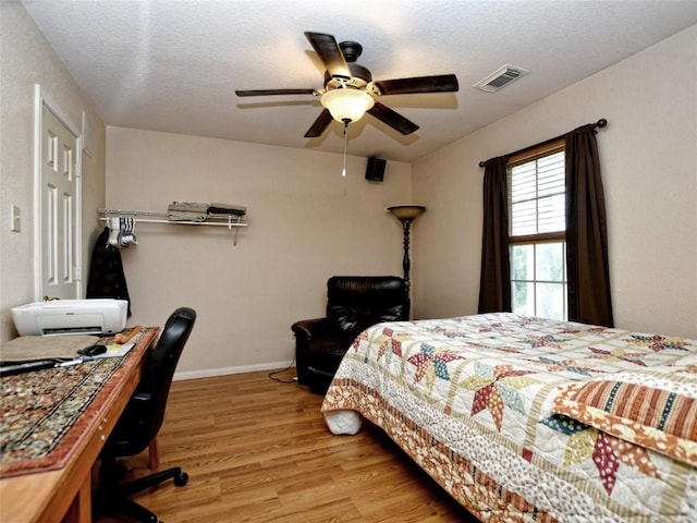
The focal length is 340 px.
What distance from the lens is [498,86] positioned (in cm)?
259

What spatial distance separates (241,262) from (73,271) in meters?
1.52

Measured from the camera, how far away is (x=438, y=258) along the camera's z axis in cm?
404

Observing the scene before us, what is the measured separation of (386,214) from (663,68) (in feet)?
9.22

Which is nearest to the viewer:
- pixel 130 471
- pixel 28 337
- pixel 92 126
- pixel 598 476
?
pixel 598 476

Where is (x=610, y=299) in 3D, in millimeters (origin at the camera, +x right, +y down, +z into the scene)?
(1781, 256, 2330)

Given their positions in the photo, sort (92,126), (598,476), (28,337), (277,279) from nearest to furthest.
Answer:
(598,476) → (28,337) → (92,126) → (277,279)

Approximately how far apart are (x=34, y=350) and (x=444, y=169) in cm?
377

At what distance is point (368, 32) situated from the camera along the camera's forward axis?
197 centimetres

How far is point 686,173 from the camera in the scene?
6.50 ft

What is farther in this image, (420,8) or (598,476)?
(420,8)

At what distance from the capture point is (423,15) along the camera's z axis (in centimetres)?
184

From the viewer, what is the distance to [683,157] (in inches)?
78.5

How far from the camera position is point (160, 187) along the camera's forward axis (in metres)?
3.47

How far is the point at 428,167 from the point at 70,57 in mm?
3426

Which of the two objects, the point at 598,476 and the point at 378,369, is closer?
the point at 598,476

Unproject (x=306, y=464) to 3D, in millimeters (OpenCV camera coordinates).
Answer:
(-243, 1175, 1982)

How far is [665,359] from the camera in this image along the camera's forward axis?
4.96ft

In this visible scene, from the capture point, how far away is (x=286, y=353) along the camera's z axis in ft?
12.8

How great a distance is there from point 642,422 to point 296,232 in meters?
3.48

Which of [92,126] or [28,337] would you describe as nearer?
[28,337]

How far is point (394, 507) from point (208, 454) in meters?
1.16

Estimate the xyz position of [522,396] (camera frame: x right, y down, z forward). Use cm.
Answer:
(60, 47, 119)
